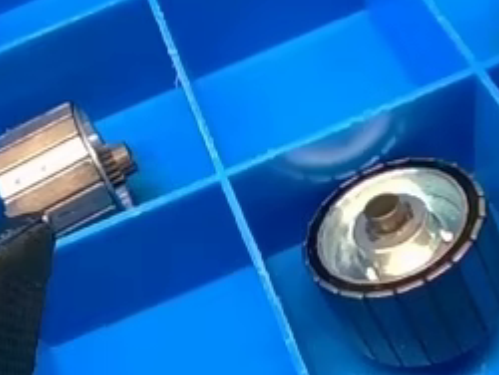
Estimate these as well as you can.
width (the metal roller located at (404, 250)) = 3.2 cm
